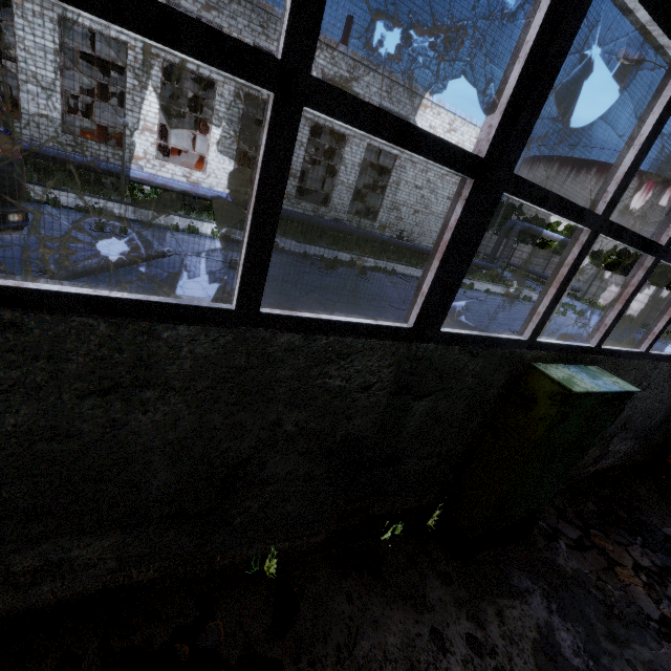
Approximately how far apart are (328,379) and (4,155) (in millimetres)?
7984

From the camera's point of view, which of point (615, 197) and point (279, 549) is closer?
point (615, 197)

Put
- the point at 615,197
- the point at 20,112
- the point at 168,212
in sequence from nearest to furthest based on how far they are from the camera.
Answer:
the point at 615,197
the point at 168,212
the point at 20,112

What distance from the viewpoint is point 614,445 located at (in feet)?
19.2

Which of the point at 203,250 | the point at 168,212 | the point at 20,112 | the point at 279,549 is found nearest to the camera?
the point at 279,549

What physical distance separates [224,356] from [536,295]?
3407 cm

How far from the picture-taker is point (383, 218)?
28297 millimetres

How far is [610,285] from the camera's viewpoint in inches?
1448

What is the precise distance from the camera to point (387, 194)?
27391 millimetres

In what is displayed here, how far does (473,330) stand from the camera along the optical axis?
117 inches

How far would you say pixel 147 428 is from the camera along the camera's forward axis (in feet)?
6.64

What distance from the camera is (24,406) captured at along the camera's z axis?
5.54 ft

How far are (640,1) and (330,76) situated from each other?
980 inches

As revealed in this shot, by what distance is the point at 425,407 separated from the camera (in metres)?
3.06

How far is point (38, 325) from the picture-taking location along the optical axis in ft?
5.06

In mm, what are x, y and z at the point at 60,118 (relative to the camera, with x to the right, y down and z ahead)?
(-14702, -11565, 17922)

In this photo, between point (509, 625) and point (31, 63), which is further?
point (31, 63)

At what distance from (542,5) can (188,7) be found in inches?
947

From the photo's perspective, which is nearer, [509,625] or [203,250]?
[509,625]

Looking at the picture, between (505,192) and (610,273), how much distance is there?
45.6m

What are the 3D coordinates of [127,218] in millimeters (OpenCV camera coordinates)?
(-8146, -4576, 13133)

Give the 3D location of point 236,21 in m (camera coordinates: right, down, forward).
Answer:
(-5.55, -17.58, 18.78)

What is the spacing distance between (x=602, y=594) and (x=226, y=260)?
41.0ft
